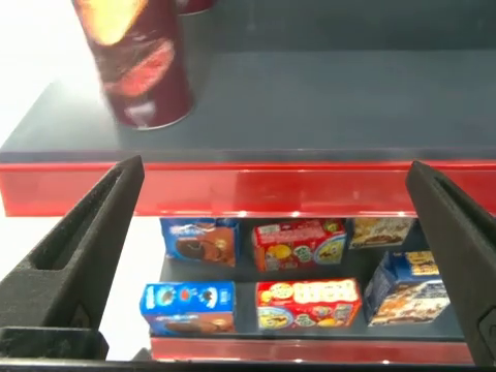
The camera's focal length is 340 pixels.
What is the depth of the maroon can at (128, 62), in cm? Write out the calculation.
Actual size: about 5.7 cm
Endpoints: (97, 67), (182, 54)
Size in the image = sqrt((182 - 97)^2 + (67 - 54)^2) = 86 px
Depth = focal length * actual size / size in the image = 340 * 5.7 / 86 = 22.5 cm
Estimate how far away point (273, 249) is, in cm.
57.2
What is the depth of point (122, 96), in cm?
23.7
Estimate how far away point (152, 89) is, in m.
0.233
